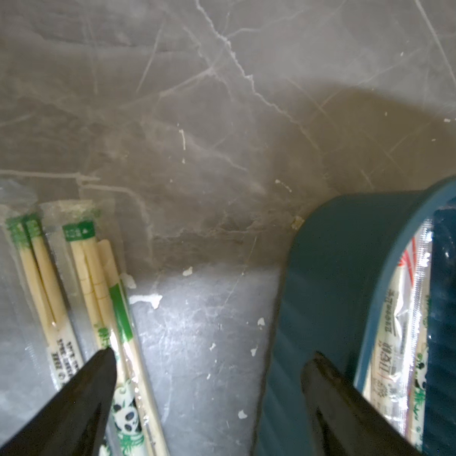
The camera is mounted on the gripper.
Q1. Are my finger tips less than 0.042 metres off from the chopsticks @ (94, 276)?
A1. no

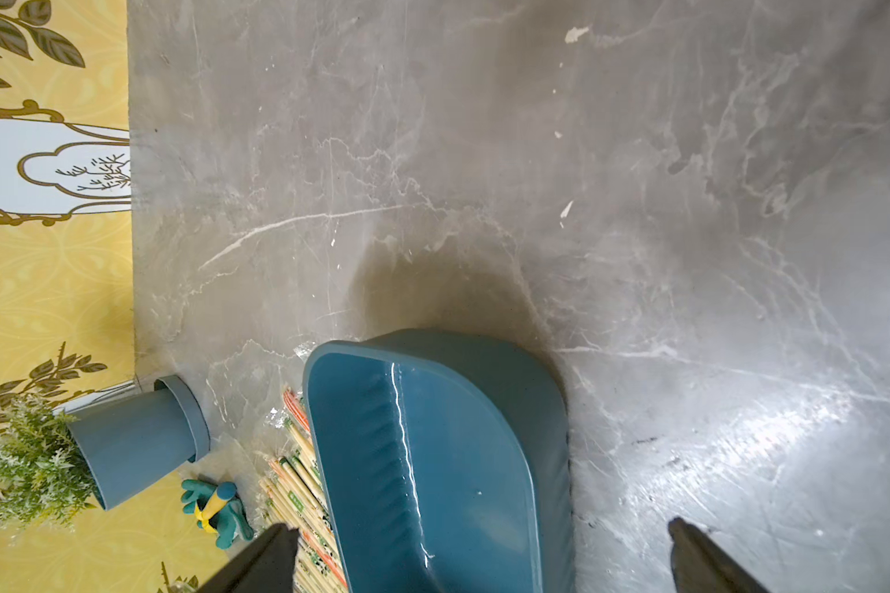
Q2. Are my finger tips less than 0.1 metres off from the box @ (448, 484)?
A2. no

